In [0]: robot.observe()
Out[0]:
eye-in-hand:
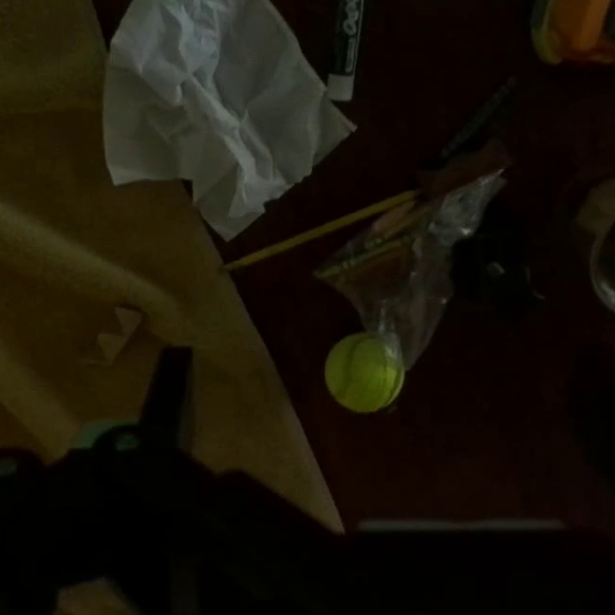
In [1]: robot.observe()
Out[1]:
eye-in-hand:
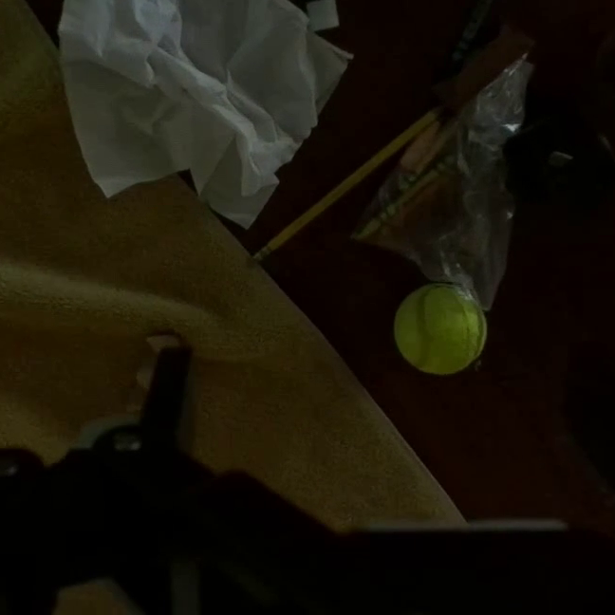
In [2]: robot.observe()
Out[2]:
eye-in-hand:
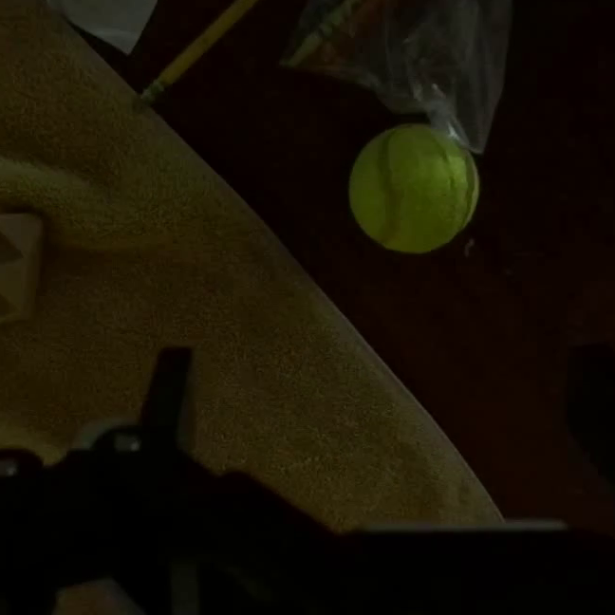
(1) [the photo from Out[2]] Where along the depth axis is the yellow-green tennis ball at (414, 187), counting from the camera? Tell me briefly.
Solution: The distance from the camera to the yellow-green tennis ball at (414, 187) is 32.2 cm.
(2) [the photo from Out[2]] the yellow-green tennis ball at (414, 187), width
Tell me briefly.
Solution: Side to side, the width of the yellow-green tennis ball at (414, 187) is about 6.2 cm.
